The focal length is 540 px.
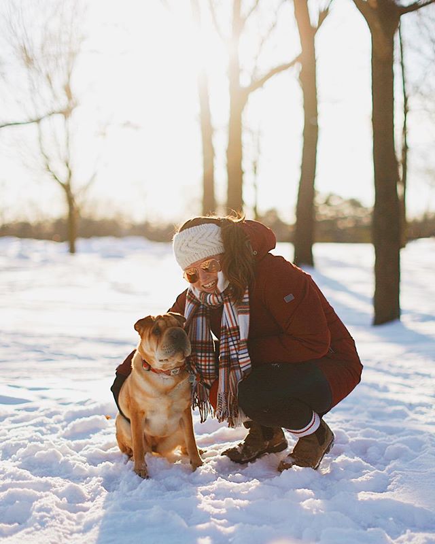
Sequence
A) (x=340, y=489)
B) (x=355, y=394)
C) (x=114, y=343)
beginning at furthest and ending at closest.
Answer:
1. (x=114, y=343)
2. (x=355, y=394)
3. (x=340, y=489)

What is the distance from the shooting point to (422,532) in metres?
2.29

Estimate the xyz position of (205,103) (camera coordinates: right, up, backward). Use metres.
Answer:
(-0.31, 4.36, -13.93)

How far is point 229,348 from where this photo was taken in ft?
10.00

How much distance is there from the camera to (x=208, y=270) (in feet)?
9.83

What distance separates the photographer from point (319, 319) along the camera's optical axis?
9.39ft

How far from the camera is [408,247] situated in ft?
73.9

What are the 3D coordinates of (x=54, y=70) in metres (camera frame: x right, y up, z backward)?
(-5.99, 7.41, -19.88)

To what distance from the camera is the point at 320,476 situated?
9.40ft

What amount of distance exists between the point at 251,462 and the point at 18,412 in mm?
1834

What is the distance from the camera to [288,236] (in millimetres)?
35750

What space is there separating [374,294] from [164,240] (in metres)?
30.3

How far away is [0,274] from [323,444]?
45.8 feet

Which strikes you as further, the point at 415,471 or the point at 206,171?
the point at 206,171

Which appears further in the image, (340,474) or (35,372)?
(35,372)

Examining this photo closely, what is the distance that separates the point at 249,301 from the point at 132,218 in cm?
4965

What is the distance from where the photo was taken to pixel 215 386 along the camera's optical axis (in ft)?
10.6

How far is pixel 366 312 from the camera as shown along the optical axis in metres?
9.11

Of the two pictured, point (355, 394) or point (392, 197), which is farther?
point (392, 197)

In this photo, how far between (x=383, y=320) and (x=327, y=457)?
15.9 ft

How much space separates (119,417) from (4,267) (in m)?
15.3

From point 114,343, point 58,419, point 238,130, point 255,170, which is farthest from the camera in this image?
point 255,170

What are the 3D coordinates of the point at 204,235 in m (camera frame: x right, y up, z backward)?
(-0.07, 0.19, -2.88)
